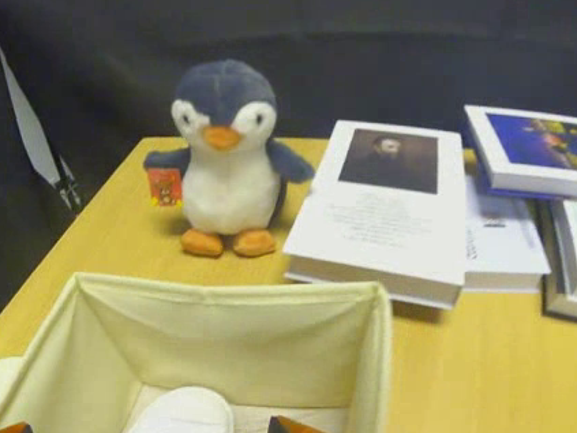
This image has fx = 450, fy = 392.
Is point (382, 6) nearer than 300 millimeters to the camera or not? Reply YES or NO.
NO
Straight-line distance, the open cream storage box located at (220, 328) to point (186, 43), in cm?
about 65.4 centimeters
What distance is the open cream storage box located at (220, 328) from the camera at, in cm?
about 27.4 centimeters
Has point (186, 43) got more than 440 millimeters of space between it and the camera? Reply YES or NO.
YES
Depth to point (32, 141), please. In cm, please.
about 92.3 centimeters
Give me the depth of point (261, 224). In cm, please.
about 52.2 centimeters
